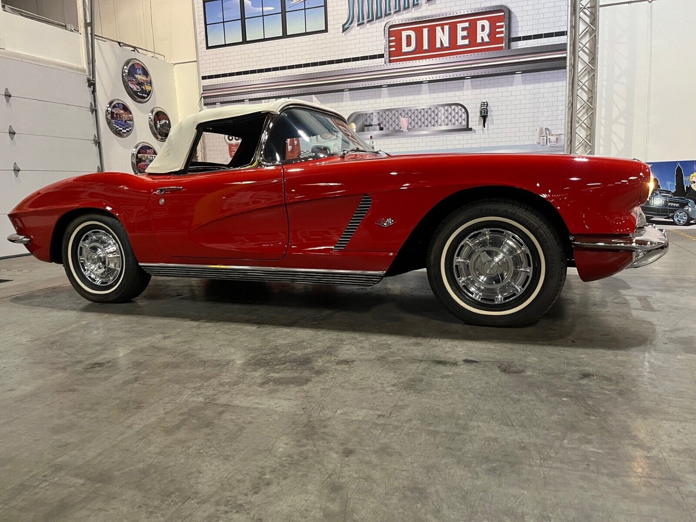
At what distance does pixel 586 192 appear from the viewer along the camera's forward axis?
240cm

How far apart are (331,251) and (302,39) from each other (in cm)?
920

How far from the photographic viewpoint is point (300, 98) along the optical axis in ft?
36.6

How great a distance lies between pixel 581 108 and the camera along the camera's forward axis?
356 inches

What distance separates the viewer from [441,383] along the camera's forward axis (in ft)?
6.56

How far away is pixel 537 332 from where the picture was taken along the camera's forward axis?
263 cm

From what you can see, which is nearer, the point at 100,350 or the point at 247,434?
the point at 247,434

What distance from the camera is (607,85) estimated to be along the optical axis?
362 inches

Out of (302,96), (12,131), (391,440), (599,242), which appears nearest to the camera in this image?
(391,440)

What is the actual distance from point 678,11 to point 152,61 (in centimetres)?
1112

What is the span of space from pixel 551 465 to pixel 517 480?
0.14 meters

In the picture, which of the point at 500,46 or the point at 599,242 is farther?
the point at 500,46

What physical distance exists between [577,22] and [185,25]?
29.4ft

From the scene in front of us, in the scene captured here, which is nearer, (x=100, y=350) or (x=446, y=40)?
(x=100, y=350)

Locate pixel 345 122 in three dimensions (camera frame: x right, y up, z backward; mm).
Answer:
(-23, 1113, -3840)

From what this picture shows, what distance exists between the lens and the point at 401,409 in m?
1.78

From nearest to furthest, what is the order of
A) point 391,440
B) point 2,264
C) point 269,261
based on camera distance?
1. point 391,440
2. point 269,261
3. point 2,264

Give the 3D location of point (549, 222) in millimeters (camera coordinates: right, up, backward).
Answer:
(1080, 207, -2557)

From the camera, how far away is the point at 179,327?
299cm

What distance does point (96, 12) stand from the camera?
12.4 metres

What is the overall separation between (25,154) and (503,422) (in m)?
9.78

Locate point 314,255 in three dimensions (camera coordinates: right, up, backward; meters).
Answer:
(-0.21, 0.03, -2.92)

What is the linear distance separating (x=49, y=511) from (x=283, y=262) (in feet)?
6.24
